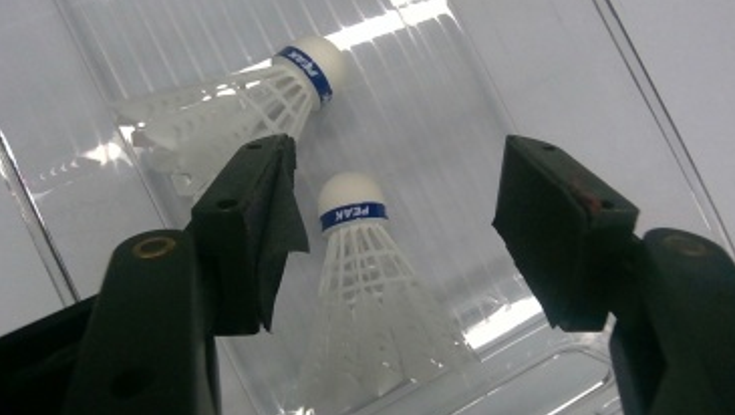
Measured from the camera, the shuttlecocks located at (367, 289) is 146 millimetres away.
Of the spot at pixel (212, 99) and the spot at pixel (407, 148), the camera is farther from the spot at pixel (407, 148).
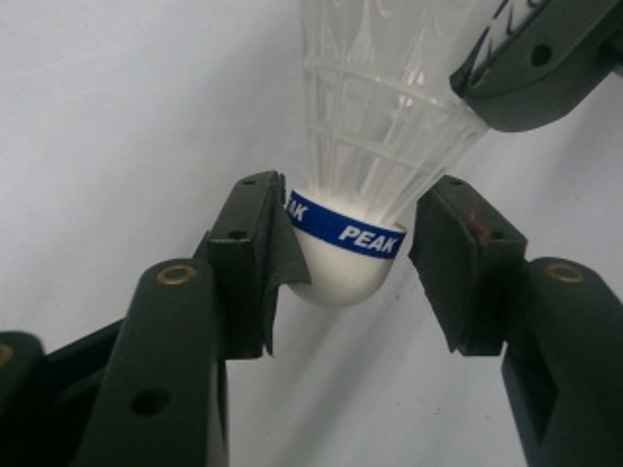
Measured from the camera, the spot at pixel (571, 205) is 149 millimetres away.
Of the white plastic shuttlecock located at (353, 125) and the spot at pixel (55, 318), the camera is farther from the spot at pixel (55, 318).
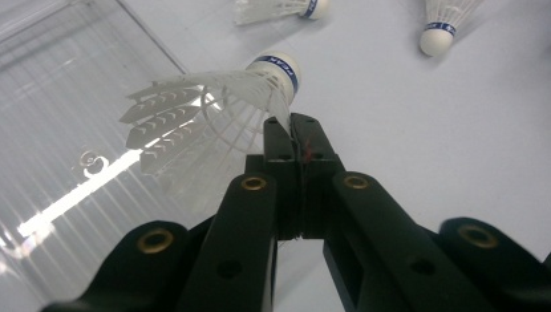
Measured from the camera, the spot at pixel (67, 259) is 192 millimetres away.
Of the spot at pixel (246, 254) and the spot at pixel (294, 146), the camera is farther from the spot at pixel (294, 146).
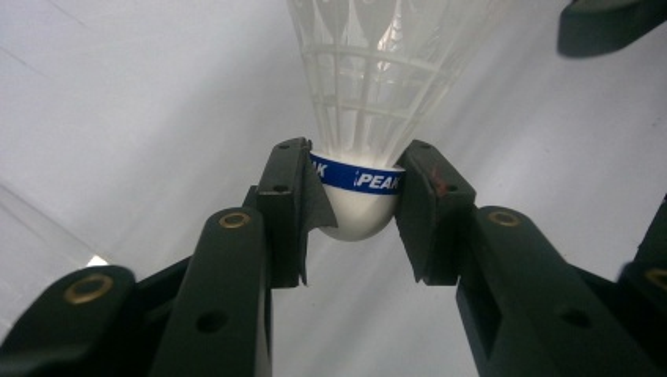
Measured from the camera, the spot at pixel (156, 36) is 163 millimetres away.
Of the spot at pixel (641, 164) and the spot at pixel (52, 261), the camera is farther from the spot at pixel (641, 164).
